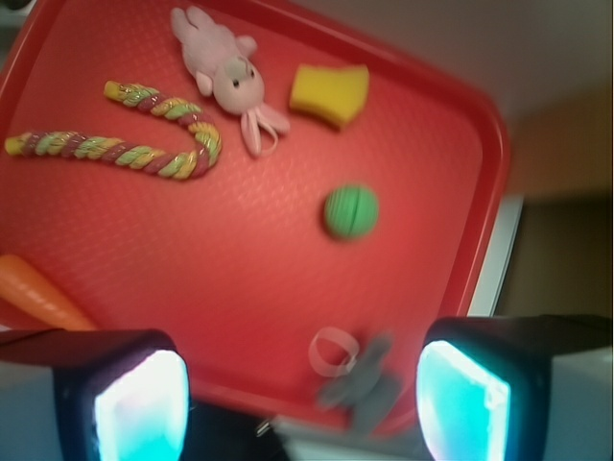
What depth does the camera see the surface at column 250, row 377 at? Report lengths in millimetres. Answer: It's roughly 255 millimeters from the lens.
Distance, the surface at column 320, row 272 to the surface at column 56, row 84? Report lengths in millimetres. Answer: Just about 257 millimeters.
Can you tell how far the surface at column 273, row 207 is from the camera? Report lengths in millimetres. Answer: Depth: 256 millimeters.
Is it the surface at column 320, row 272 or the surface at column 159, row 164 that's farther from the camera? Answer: The more distant is the surface at column 320, row 272.
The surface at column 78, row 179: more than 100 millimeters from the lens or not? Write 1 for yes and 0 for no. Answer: 1
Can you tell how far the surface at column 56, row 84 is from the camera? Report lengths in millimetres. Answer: The surface at column 56, row 84 sits about 229 millimeters away.
